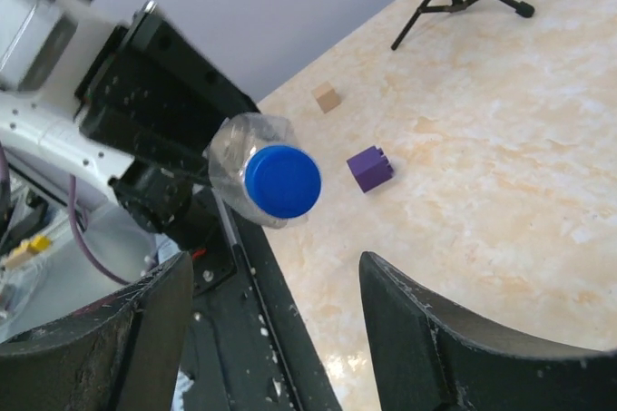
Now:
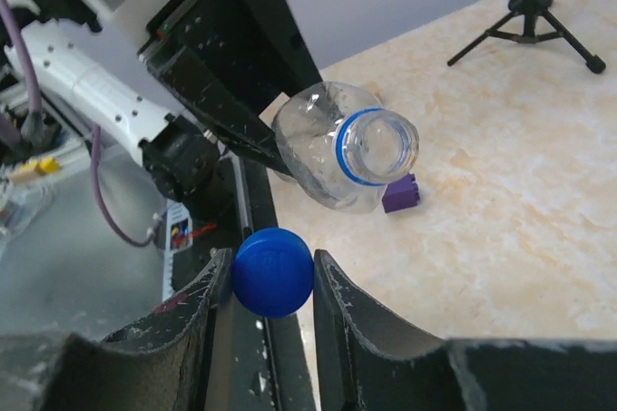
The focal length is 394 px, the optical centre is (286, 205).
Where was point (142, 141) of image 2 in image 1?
[112, 180]
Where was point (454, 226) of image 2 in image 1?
[431, 185]
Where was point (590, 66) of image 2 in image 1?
[520, 13]
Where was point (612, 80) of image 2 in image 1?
[544, 18]
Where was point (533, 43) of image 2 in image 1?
[463, 9]
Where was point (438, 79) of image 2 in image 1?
[386, 64]
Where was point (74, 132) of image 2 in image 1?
[59, 205]
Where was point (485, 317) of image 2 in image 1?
[482, 259]
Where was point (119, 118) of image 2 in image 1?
[86, 162]
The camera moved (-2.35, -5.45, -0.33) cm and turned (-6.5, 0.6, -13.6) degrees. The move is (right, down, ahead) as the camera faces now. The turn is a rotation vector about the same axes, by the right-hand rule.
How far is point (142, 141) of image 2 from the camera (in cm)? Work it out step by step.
Same point in image 1: (112, 180)
Lens distortion: small
Without the rotation = (112, 180) rotated by (6.5, -0.6, 13.6) degrees = (120, 93)
Disparity in y = 93 − 141 = -48 px
Pixels from centre = 93 − 205 = -112 px
Depth = (focal length × move down − pixels from centre × move ahead) / disparity = (394 × (-5.45) − (-112) × (-0.33)) / (-48) = (-2147.3 − 36.96) / (-48) = -2184.26 / (-48) = 45.5 cm
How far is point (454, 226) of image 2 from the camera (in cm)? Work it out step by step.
Same point in image 1: (431, 185)
Lens distortion: small
Without the rotation = (431, 185) rotated by (6.5, -0.6, 13.6) degrees = (433, 175)
Disparity in y = 175 − 226 = -51 px
Pixels from centre = 175 − 205 = -30 px
Depth = (focal length × move down − pixels from centre × move ahead) / disparity = (394 × (-5.45) − (-30) × (-0.33)) / (-51) = (-2147.3 − 9.9) / (-51) = -2157.2 / (-51) = 42.3 cm
